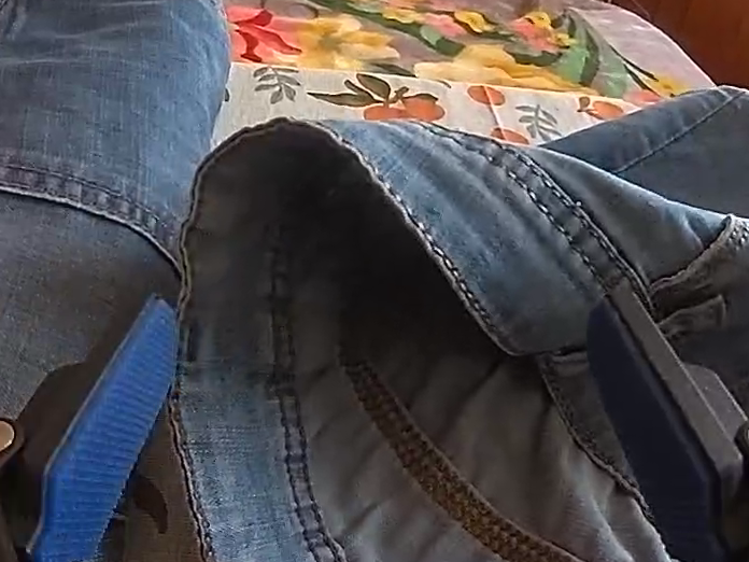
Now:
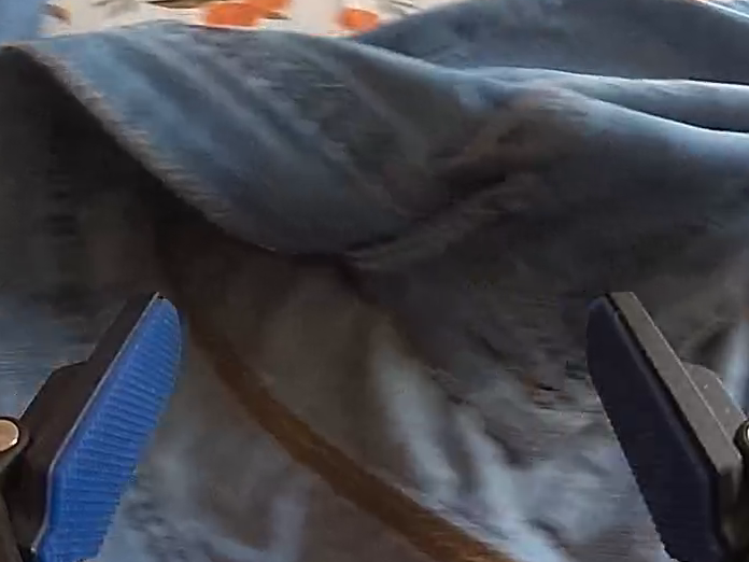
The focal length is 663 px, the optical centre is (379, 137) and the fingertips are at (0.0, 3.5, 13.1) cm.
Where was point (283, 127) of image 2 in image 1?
[539, 238]
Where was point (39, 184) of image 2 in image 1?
[265, 262]
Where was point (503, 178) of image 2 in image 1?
[697, 299]
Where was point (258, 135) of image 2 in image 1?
[519, 243]
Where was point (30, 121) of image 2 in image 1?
[272, 197]
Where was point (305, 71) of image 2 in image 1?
[558, 187]
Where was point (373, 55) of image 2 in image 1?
[607, 177]
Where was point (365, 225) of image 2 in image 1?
[582, 334]
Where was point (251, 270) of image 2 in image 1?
[449, 366]
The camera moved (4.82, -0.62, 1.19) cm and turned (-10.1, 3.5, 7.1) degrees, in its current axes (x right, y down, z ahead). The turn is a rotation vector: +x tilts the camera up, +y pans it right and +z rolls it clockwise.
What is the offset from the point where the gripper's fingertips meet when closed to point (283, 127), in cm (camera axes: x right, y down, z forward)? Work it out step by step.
Match in image 1: (539, 238)
Lens distortion: small
Corrected for the turn = (539, 238) rotated by (10.1, -3.5, -7.1) degrees = (499, 103)
Shift in x = 499 - 283 = 216 px
Pixels from centre = 499 - 379 = 120 px
Depth = (focal length * move right - pixels from centre * move ahead) / shift = (663 * 4.82 - 120 * 1.19) / 216 = (3195.66 - 142.8) / 216 = 3052.86 / 216 = 14.1 cm
Right of the camera = (x - centre x) * depth / focal length = (283 - 379) * 14.1 / 663 = -2.0 cm
Down from the camera = (y - centre y) * depth / focal length = (127 - 137) * 14.1 / 663 = -0.2 cm
Offset = (right, down, depth) - fingertips = (-2.0, -0.2, 14.1) - (0.0, 3.5, 13.1) = (-2.0, -3.7, 1.0) cm
Between the fingers? no
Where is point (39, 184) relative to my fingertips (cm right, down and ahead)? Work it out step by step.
Match in image 1: (265, 262)
Lens distortion: too large to triangulate
Depth: about 15.0 cm
Right of the camera: about -8.5 cm
Down from the camera: about 1.2 cm
Offset = (right, down, depth) - fingertips = (-8.5, 1.2, 15.0) - (0.0, 3.5, 13.1) = (-8.5, -2.3, 1.9) cm
Between the fingers? no
